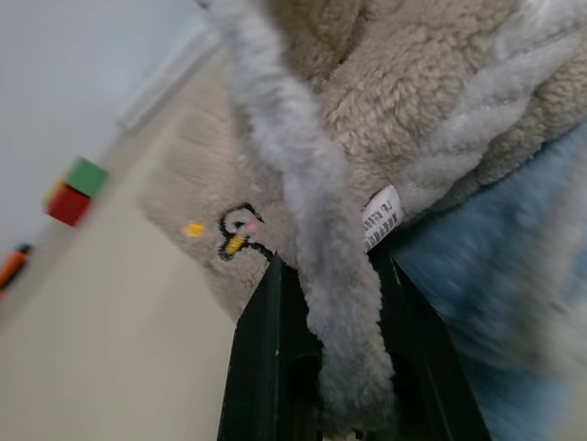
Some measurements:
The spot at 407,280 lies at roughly seven centimetres from the camera.
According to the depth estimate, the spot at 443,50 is seven centimetres from the camera.
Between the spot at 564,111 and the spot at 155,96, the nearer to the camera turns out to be the spot at 564,111.
